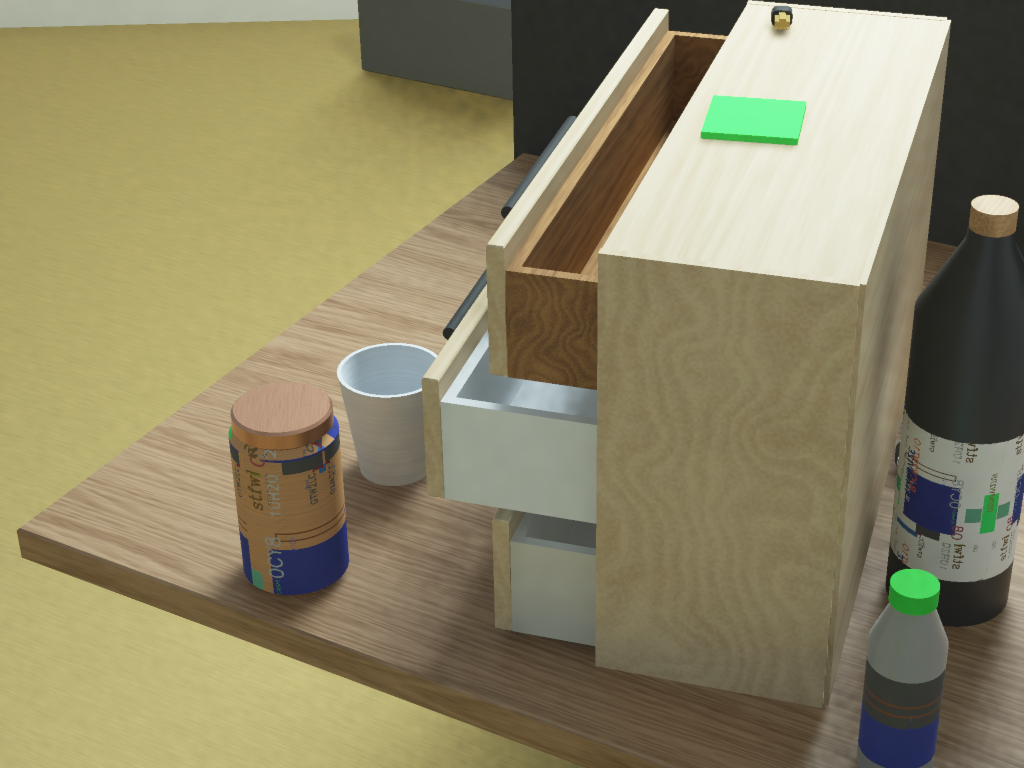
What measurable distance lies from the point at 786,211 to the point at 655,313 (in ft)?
0.375

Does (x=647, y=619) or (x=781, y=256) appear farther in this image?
(x=647, y=619)

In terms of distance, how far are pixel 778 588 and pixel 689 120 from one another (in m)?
0.334

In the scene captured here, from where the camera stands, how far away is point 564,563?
1285mm

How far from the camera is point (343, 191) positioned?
3.518m

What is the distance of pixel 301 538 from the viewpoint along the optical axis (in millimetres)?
1348

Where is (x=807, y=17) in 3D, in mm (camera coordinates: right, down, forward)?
(234, -290, 1484)

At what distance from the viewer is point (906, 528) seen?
4.334ft

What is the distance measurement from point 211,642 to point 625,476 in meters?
1.273

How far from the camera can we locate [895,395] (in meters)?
1.466

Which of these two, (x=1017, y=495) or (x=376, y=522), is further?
(x=376, y=522)

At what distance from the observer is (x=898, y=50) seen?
1420mm

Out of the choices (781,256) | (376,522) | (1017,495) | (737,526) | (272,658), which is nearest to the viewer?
(781,256)

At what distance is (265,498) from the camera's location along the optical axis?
52.38 inches

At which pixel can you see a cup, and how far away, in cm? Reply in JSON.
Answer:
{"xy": [387, 417], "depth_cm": 145.7}

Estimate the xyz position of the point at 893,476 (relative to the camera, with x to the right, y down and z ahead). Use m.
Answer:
(0.306, 0.074, 1.501)

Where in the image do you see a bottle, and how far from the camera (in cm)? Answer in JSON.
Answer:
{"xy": [965, 423], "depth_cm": 125.0}

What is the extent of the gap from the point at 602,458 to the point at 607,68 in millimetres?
827

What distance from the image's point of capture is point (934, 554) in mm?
1310
